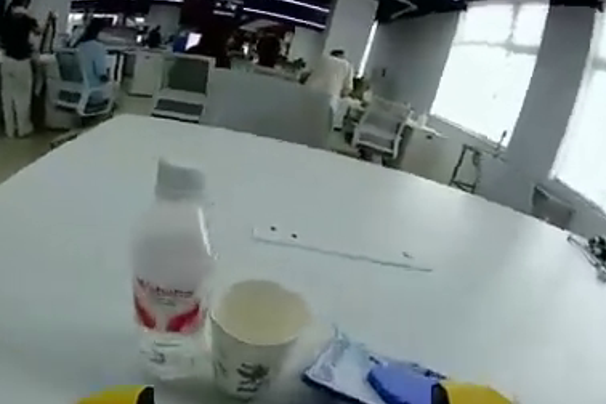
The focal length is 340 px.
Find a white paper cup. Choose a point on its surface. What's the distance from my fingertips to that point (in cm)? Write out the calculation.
Where the fingertips would meet: at (286, 369), depth ≈ 12.4 cm
White paper cup: at (258, 316), depth ≈ 23.2 cm
Ahead = object depth - fingertip depth = 23.2 - 12.4 = 10.8 cm
Right of the fingertips ≈ -2.2 cm
Down from the fingertips ≈ 0.4 cm
Total distance = sqrt(ahead^2 + right^2 + down^2) = sqrt(10.8^2 + (-2.2)^2 + 0.4^2) = 11.0 cm
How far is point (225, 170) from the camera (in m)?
0.676
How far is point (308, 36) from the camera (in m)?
5.277
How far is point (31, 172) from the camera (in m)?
0.468
